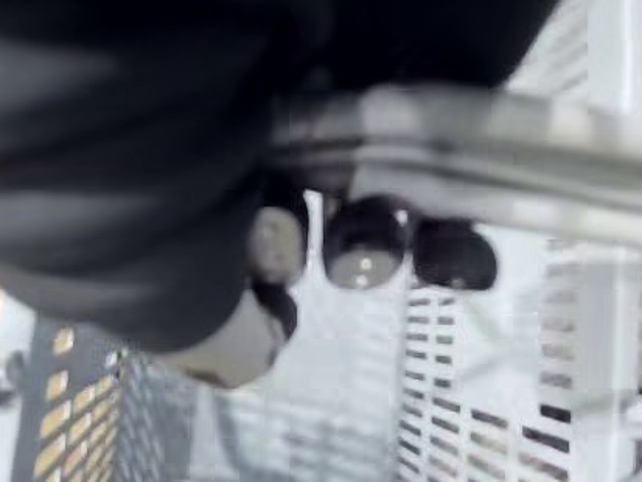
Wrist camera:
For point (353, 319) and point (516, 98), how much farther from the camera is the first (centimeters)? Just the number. 30.1
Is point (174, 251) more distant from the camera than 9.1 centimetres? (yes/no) No.
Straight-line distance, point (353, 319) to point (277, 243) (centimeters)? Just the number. 29.4
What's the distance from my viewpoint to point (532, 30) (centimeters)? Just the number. 7.1
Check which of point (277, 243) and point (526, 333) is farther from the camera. point (526, 333)
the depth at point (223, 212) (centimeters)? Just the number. 6.7
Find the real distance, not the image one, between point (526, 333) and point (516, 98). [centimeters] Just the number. 21.7
